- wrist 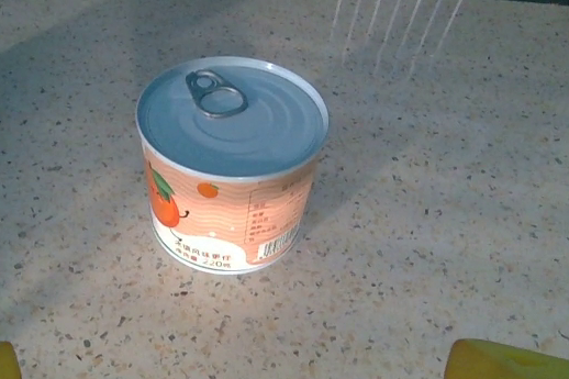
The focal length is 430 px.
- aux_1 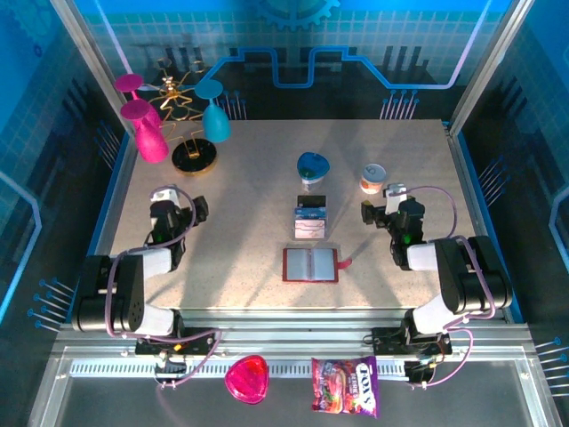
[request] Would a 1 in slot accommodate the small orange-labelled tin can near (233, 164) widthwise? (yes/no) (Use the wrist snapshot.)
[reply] no
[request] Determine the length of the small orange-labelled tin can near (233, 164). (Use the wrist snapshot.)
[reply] 3.7 in
